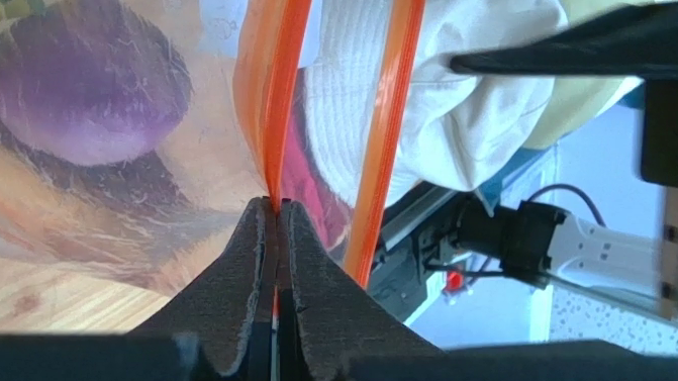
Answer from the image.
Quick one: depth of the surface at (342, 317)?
~8.6 cm
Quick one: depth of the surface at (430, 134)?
~51.1 cm
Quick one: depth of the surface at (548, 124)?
~67.7 cm
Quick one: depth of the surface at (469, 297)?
~90.2 cm
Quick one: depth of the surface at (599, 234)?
~65.9 cm
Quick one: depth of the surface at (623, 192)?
~101.2 cm
